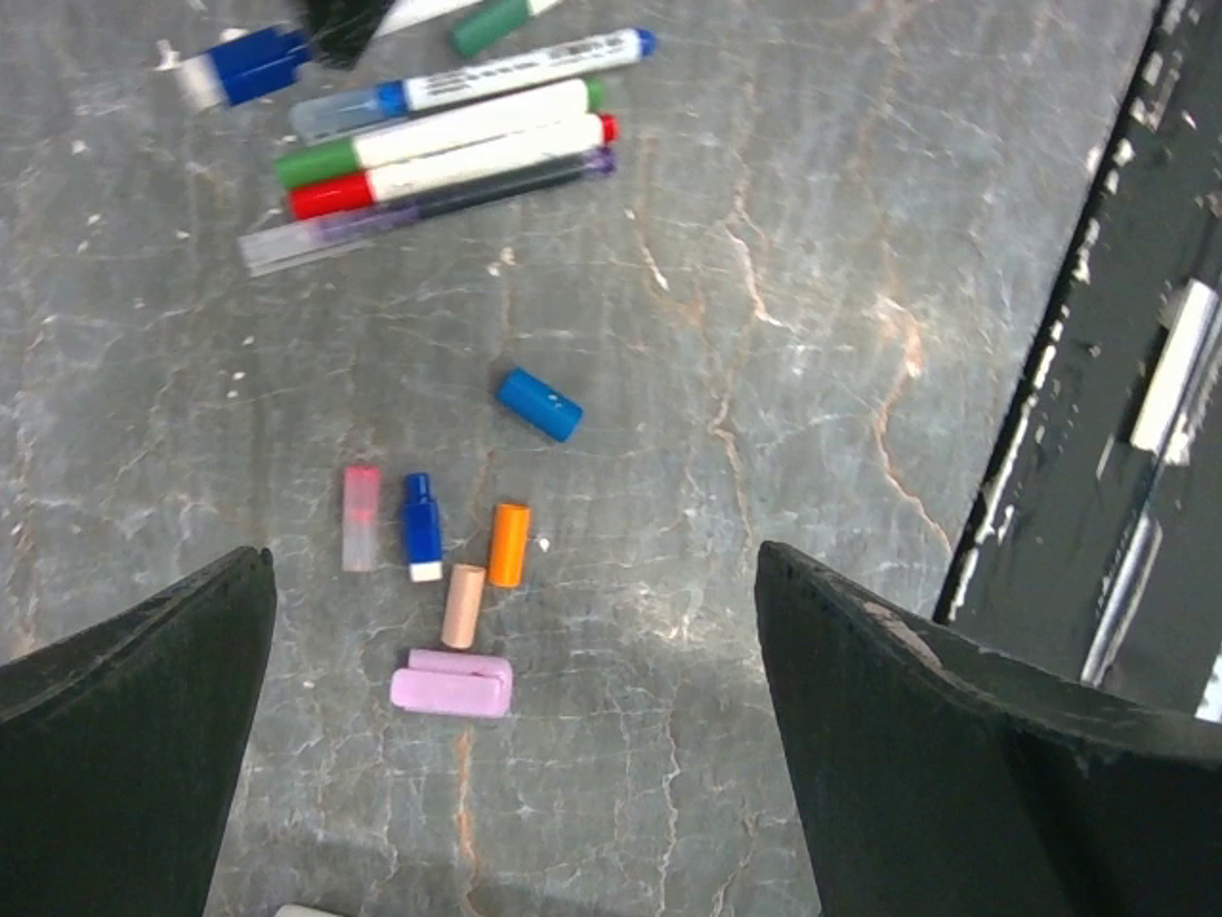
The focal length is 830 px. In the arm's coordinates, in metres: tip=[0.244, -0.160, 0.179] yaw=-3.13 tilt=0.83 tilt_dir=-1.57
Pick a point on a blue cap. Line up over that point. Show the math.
Blue cap: pixel (258, 58)
Where the gripper would land: (510, 486)
Error right in the picture ≈ -0.071 m
Error up in the picture ≈ 0.131 m
Picture right, in the arm's axes = (cos(yaw), sin(yaw)) = (cos(-3.13), sin(-3.13)) = (-1.000, -0.012)
Picture up, in the arm's axes = (-sin(yaw), cos(yaw)) = (0.012, -1.000)
Move = error right * picture right + error up * picture up = -0.071 * (-1.000, -0.012) + 0.131 * (0.012, -1.000) = (0.073, -0.130) m
Target = tip + move = (0.244, -0.160) + (0.073, -0.130) = (0.317, -0.290) m
Length of the move = sqrt(0.073^2 + (-0.130)^2) = 0.149 m
Lined up already (within 0.02 m)? 0.149 >= 0.02, so no
